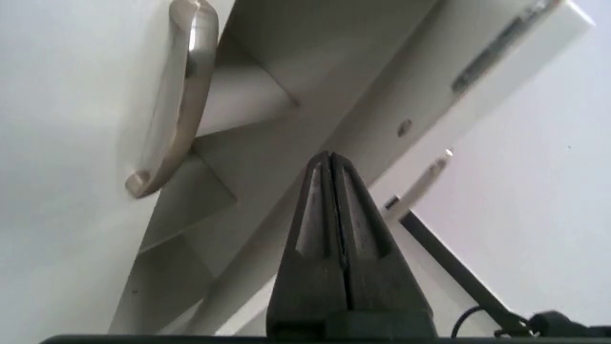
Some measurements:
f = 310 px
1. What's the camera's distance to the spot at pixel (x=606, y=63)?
Around 64.1 cm.
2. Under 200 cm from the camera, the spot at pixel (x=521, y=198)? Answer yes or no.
yes
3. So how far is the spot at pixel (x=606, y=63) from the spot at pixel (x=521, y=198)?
Roughly 37.7 cm in a straight line.
